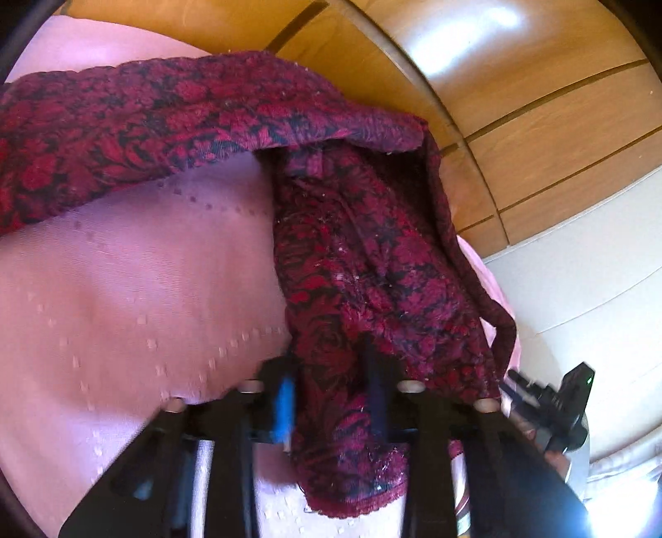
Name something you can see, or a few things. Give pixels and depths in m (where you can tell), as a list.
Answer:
- pink cloth [137, 289]: 0.078 m
- orange-brown tiled floor [538, 103]
- dark red floral-patterned small garment [372, 257]: 0.176 m

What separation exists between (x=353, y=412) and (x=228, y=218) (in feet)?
0.36

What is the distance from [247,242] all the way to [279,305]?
0.121ft

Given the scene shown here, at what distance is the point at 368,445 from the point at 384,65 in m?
0.51

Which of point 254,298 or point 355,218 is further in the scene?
point 355,218

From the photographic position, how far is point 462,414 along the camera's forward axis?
66 millimetres

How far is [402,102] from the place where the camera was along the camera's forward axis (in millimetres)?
408

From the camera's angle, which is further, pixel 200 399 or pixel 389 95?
pixel 389 95

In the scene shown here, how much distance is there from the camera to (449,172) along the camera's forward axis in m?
0.59

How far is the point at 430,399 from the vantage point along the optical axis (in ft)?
0.23

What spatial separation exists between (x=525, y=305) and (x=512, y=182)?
62.3 centimetres

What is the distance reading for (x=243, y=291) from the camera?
11.6 cm

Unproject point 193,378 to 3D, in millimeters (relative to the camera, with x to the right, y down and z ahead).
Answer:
(-53, 40, 83)

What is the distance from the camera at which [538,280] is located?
34.23 inches

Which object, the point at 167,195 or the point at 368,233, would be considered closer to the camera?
the point at 167,195

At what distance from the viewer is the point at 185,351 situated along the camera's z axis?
0.09 metres

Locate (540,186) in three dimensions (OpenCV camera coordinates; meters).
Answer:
(0.686, -0.295, 0.577)

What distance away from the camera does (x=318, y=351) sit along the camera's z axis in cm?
11.1
